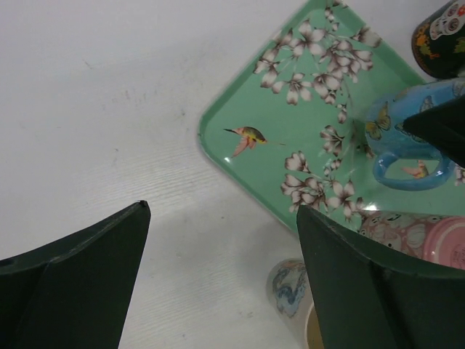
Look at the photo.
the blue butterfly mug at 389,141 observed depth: 32.6 cm
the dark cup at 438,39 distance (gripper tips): 45.0 cm
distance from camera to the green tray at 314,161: 39.6 cm
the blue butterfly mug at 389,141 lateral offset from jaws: 18.5 cm right
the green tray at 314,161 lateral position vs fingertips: 11.8 cm right
